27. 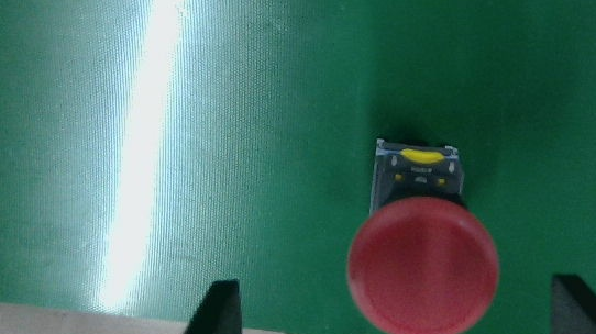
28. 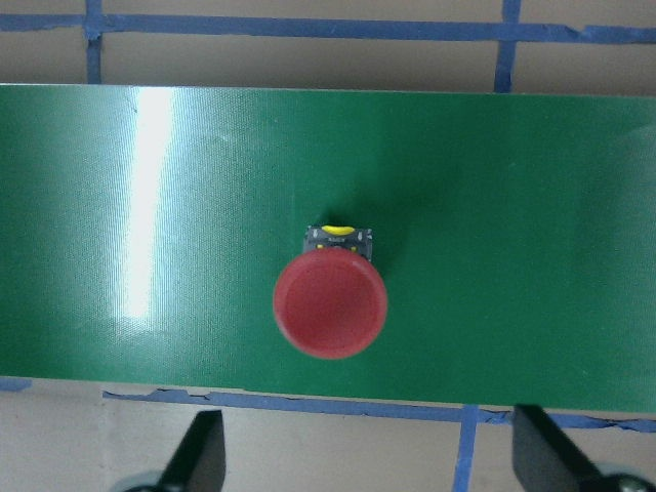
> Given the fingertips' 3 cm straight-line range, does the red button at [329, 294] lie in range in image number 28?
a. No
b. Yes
a
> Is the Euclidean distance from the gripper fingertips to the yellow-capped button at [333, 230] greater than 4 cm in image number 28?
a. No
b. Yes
b
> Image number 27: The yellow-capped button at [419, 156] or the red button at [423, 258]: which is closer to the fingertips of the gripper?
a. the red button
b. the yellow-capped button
a
